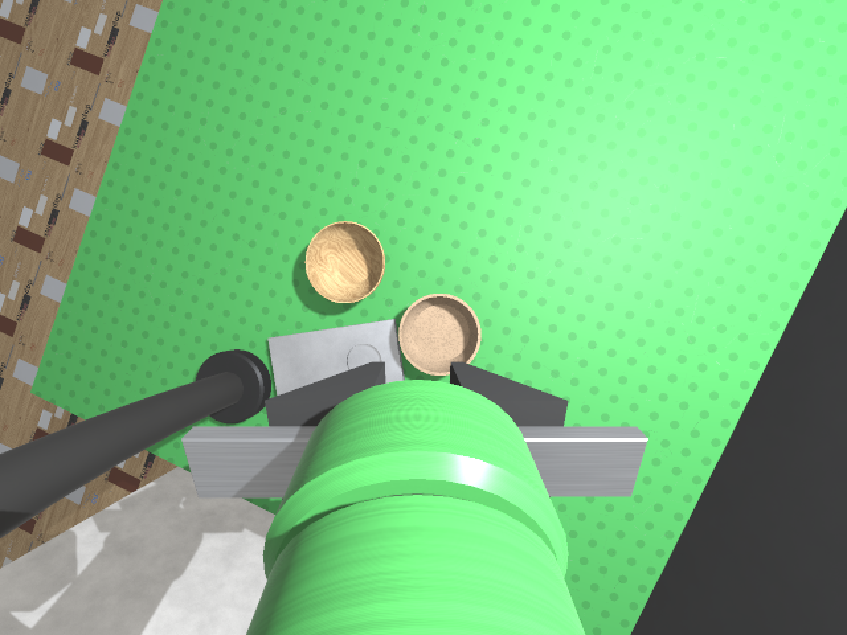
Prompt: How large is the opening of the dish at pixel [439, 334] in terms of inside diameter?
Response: 8.4 centimetres

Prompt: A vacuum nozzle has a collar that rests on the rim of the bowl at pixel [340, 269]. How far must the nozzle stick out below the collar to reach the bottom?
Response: 3.7 centimetres

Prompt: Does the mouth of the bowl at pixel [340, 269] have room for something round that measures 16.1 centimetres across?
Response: no

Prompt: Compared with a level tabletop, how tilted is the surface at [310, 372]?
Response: 0 degrees

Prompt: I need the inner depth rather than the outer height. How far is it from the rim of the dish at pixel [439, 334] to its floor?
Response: 2.7 centimetres

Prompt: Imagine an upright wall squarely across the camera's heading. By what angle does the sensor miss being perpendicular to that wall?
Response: 6 degrees

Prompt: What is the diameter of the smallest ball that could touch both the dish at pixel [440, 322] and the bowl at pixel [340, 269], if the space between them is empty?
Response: 4.1 centimetres

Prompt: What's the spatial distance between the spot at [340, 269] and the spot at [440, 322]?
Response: 13.6 centimetres

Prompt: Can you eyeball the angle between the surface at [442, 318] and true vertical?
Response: 90 degrees

